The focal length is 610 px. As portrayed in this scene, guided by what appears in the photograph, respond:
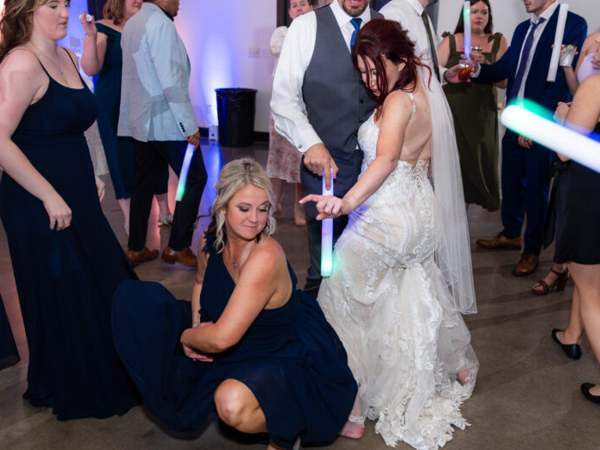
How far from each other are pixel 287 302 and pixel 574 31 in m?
2.73

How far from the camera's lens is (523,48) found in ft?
12.4

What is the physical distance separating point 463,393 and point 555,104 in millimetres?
1931

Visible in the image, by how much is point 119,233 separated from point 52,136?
2.39 metres

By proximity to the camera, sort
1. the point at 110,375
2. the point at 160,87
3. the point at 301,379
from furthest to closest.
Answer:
1. the point at 160,87
2. the point at 110,375
3. the point at 301,379

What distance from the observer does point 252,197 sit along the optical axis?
74.9 inches

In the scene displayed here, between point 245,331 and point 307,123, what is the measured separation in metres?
0.99

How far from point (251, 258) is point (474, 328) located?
1.70 meters

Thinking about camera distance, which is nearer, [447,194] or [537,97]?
[447,194]

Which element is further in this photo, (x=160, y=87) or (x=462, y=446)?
(x=160, y=87)

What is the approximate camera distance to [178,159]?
3.63m

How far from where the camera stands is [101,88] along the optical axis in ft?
13.5

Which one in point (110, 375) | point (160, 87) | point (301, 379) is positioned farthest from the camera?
point (160, 87)

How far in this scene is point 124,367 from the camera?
216 centimetres

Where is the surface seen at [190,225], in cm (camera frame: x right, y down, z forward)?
(-69, 0, 380)

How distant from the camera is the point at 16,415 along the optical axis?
2.35 metres

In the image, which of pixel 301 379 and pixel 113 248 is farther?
pixel 113 248

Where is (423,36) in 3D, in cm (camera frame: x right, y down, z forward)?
(59, -91, 294)

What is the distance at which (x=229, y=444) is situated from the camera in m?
2.24

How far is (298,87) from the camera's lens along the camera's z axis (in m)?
2.59

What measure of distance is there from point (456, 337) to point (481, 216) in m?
2.76

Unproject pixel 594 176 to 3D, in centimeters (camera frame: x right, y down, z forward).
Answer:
(111, -18, 234)

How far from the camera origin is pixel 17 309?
3.22 meters
